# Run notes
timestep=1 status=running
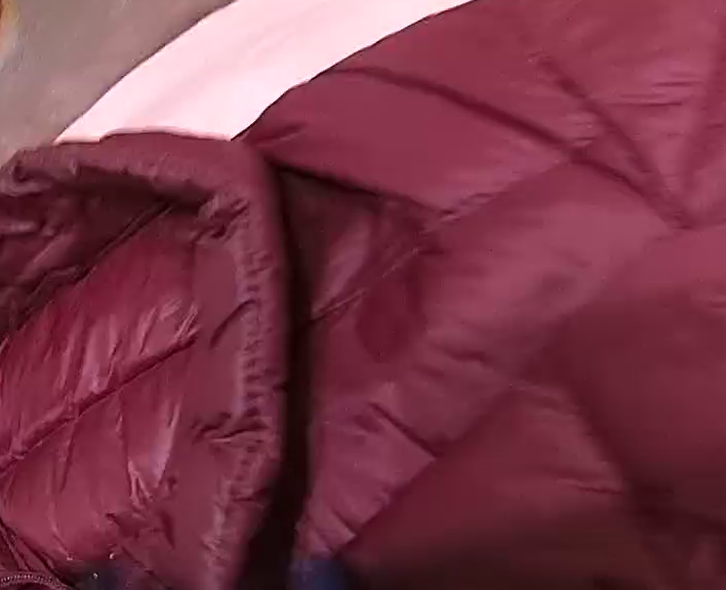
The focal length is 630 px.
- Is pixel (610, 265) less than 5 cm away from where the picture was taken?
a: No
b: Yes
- a
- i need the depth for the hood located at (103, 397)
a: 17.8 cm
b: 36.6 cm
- a
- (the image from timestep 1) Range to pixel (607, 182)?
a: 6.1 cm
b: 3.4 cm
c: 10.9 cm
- c
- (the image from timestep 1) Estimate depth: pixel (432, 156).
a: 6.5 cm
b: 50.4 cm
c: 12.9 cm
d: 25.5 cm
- c
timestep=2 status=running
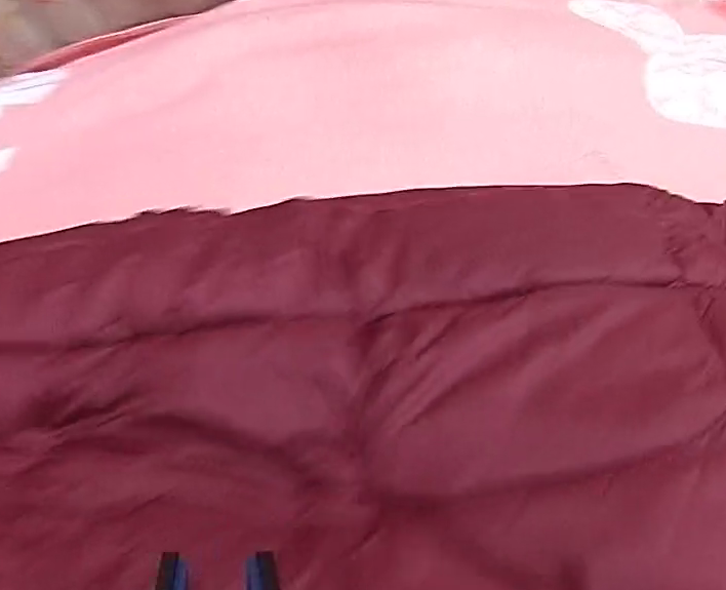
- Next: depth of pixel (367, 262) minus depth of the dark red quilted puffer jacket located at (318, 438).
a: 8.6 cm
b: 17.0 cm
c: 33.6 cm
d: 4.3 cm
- d
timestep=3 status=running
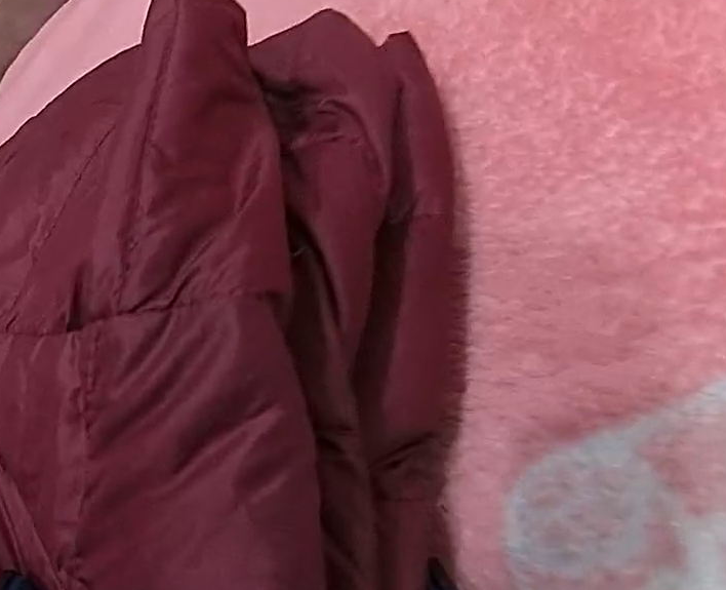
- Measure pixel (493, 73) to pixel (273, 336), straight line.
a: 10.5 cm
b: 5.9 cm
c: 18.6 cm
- a
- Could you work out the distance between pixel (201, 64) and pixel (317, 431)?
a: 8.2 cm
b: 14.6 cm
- a
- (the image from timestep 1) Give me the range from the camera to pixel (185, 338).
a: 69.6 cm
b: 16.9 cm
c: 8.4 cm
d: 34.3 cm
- b
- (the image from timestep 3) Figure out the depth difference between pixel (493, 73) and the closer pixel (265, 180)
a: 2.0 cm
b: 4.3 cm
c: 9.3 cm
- b
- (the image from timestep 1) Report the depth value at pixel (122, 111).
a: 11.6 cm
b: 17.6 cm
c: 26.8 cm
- c
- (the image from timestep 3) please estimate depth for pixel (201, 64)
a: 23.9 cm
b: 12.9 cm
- b
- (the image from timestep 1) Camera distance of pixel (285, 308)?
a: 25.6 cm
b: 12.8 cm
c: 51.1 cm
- b
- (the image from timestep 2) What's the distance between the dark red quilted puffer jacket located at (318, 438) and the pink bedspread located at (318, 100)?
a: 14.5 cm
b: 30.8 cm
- b
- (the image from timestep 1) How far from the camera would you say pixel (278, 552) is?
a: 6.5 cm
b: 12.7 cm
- b
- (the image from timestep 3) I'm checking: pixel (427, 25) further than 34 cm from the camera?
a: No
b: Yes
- a
